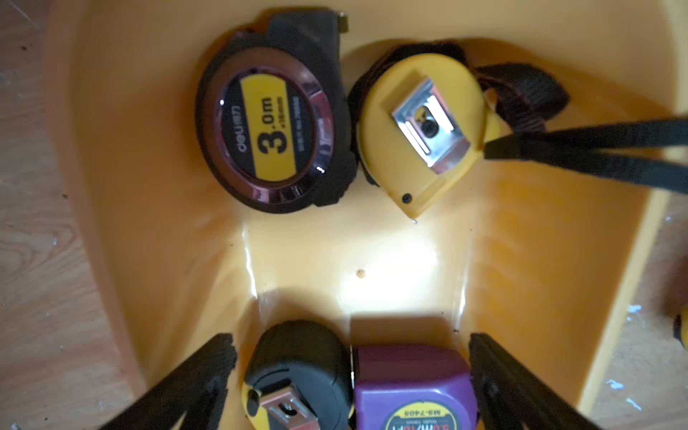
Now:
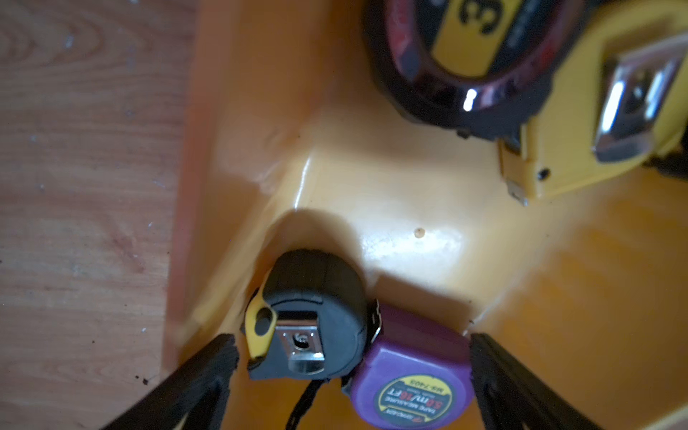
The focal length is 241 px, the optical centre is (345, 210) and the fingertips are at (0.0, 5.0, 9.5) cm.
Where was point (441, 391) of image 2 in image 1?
[438, 413]
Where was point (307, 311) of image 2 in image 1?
[282, 380]
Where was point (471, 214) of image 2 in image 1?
[393, 242]
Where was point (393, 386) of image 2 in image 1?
[392, 423]
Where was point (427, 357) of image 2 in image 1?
[408, 384]
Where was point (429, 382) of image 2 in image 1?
[422, 408]
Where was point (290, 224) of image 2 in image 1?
[259, 308]
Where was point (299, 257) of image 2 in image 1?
[270, 334]
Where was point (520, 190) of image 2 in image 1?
[404, 211]
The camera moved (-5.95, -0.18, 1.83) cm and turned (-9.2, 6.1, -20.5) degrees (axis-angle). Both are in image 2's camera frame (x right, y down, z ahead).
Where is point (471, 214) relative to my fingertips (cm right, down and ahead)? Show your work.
Match in image 1: (393, 242)
Lens distortion: small
With the camera's turn undone = (393, 242) rotated by (9.2, -6.1, 20.5) degrees = (360, 214)
Disparity in x = 360 − 471 = -111 px
Pixels from centre = 360 − 345 = 15 px
Depth = (focal length × move right − pixels from centre × move ahead) / disparity = (241 × (-5.95) − 15 × 1.83) / (-111) = (-1433.95 − 27.45) / (-111) = -1461.4 / (-111) = 13.2 cm
Right of the camera = (x − centre x) × depth / focal length = (471 − 345) × 13.2 / 241 = 6.9 cm
Down from the camera = (y − centre y) × depth / focal length = (214 − 210) × 13.2 / 241 = 0.2 cm
Offset = (right, down, depth) − fingertips = (6.9, 0.2, 13.2) − (0.0, 5.0, 9.5) = (6.9, -4.8, 3.7) cm
If I closed now, would that point be between the fingertips? no
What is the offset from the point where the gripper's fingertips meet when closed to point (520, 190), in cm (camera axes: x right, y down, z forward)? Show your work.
Match in image 1: (404, 211)
Lens distortion: small
With the camera's turn undone = (404, 211) rotated by (9.2, -6.1, 20.5) degrees = (381, 189)
Disparity in x = 381 − 520 = -139 px
Pixels from centre = 381 − 345 = 36 px
Depth = (focal length × move right − pixels from centre × move ahead) / disparity = (241 × (-5.95) − 36 × 1.83) / (-139) = (-1433.95 − 65.88) / (-139) = -1499.83 / (-139) = 10.8 cm
Right of the camera = (x − centre x) × depth / focal length = (520 − 345) × 10.8 / 241 = 7.8 cm
Down from the camera = (y − centre y) × depth / focal length = (190 − 210) × 10.8 / 241 = -0.9 cm
Offset = (right, down, depth) − fingertips = (7.8, -0.9, 10.8) − (0.0, 5.0, 9.5) = (7.8, -5.9, 1.3) cm
If I closed now, would that point be between the fingertips? no
